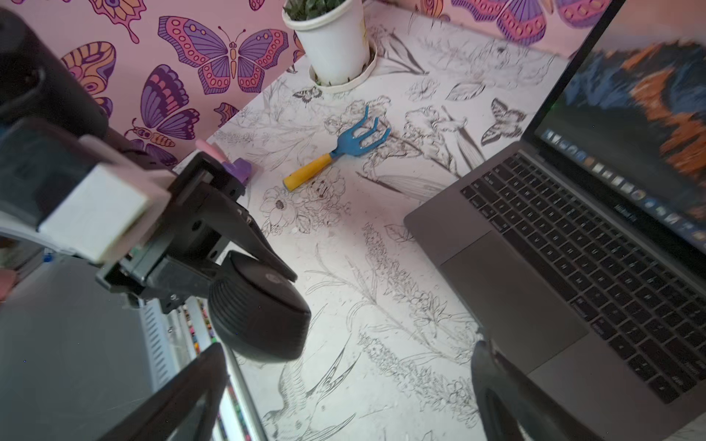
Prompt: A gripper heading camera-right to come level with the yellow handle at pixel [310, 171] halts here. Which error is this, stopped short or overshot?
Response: overshot

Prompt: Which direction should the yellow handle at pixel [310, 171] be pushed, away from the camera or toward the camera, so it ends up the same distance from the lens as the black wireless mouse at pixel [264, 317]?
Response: toward the camera

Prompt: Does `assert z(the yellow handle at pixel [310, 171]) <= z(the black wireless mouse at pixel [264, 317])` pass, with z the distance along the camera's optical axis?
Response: no

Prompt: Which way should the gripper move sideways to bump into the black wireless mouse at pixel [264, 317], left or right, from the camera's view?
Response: left

